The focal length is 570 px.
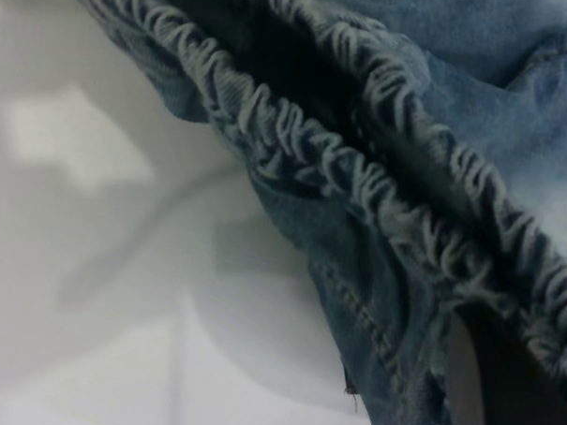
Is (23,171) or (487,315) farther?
(23,171)

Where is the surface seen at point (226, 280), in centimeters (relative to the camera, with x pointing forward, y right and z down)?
(22.8, -2.3, 2.7)

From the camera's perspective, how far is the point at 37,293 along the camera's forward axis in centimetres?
19.7

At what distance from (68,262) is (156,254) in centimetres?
3.0

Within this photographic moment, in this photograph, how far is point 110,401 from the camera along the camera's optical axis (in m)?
0.21

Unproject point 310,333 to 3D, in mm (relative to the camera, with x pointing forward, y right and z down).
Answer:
(249, 12, 53)

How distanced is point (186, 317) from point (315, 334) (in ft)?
0.20

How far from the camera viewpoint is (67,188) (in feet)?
0.65

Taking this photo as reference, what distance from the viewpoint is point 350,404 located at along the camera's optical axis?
26.4 centimetres

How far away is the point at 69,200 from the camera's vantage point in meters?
0.20

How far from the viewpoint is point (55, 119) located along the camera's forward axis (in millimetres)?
195

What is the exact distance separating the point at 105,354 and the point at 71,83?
9.6cm

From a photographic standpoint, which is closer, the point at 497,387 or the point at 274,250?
the point at 497,387

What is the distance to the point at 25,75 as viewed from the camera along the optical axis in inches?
7.44

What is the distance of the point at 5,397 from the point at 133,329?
0.152ft

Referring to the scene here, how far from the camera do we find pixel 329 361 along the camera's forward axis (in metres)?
0.26

